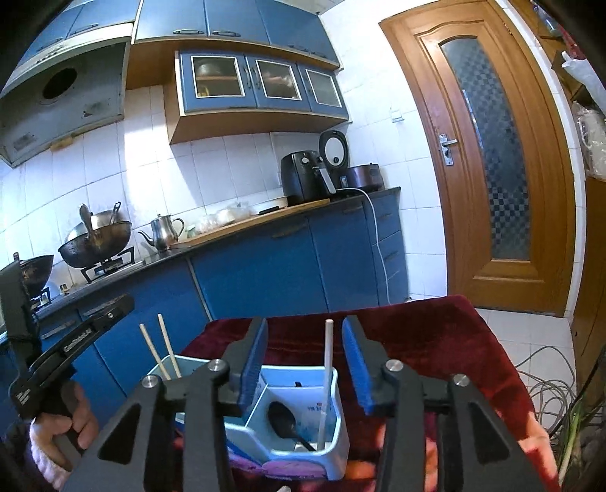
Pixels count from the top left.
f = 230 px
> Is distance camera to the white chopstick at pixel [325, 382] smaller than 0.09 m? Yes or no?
No
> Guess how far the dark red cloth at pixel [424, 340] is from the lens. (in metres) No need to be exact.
0.30 m
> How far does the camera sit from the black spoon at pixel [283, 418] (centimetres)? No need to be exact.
18 cm
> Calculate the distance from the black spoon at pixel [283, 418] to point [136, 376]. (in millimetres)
601 mm
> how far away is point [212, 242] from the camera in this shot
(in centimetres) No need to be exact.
63 cm
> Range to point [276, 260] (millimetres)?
802 mm
